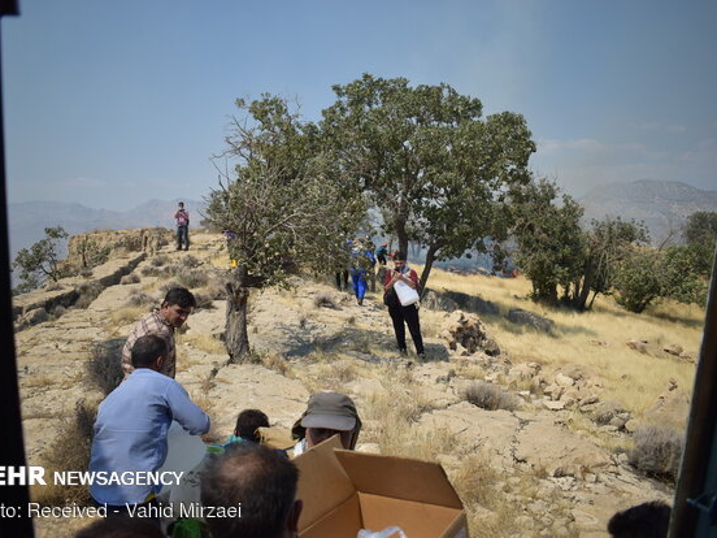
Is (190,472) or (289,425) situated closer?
(190,472)

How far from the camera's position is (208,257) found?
81.4 feet

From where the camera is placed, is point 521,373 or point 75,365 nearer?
point 75,365

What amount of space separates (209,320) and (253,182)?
503 centimetres

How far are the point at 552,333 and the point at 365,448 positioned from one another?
14317 millimetres

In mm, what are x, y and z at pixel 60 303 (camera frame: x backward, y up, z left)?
(-15614, -1047, 9104)

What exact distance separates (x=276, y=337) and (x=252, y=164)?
446 cm

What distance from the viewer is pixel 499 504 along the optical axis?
5.08m

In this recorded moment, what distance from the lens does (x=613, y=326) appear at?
66.1 feet

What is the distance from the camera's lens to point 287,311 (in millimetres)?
14587

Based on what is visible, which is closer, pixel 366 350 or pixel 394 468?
pixel 394 468

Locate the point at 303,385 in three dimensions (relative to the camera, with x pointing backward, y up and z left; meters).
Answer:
(-8.65, -1.94, 0.92)

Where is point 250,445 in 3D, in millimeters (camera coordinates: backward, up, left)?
(-2025, -689, 425)

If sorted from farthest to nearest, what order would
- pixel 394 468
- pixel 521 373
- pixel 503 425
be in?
pixel 521 373 → pixel 503 425 → pixel 394 468

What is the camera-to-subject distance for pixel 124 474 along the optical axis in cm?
305

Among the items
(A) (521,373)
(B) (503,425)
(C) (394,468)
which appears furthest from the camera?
(A) (521,373)

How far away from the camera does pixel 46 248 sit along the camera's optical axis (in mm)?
22790

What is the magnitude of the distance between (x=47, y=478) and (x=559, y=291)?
966 inches

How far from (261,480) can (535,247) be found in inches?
889

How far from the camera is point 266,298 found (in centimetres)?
1631

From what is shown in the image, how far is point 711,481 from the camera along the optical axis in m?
1.58

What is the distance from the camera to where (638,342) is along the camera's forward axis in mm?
16444

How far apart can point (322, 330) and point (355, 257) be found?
12.4 ft
